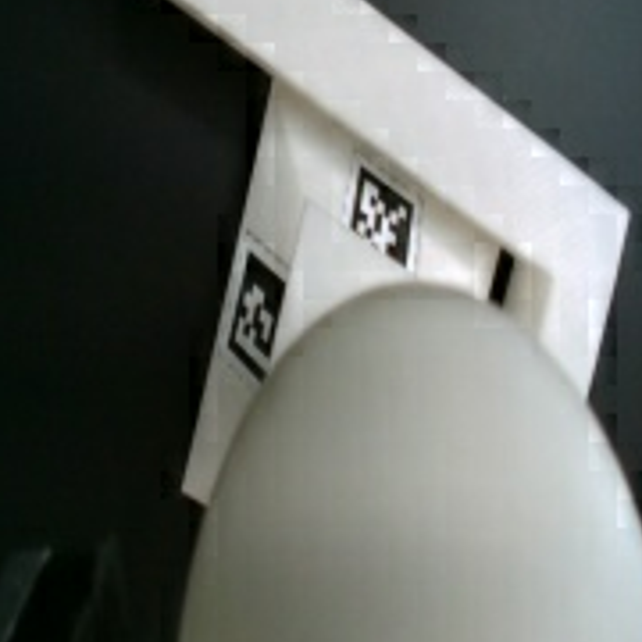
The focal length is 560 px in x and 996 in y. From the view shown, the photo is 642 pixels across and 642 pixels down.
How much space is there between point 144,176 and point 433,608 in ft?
0.518

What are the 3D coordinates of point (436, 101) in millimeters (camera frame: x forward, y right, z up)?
(176, 37, 39)

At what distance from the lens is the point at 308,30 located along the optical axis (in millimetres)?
172

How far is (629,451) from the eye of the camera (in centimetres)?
22.0

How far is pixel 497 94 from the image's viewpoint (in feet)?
0.666

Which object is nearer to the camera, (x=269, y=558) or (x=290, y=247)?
(x=269, y=558)

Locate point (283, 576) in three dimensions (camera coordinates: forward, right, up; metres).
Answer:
(0.069, -0.005, -0.017)

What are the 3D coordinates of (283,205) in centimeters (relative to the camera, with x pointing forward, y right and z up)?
(19.3, -1.3, 2.2)

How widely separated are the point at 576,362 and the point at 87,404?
17.0cm

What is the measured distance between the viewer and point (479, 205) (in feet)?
0.591

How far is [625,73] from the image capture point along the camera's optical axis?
8.09 inches

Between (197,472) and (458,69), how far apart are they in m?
0.125

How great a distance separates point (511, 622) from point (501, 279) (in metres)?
0.149

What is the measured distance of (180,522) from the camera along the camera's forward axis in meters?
0.210

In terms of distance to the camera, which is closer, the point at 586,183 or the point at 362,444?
the point at 362,444

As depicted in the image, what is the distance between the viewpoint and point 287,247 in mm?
190

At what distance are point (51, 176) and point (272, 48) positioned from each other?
8.3 centimetres

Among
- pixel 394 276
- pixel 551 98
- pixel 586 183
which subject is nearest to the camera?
pixel 394 276

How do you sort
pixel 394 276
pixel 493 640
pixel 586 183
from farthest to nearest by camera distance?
pixel 586 183
pixel 394 276
pixel 493 640

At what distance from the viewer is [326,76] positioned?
17.4 centimetres

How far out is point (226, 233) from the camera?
0.202 meters

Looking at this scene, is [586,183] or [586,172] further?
[586,172]

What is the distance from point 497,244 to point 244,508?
0.150 m
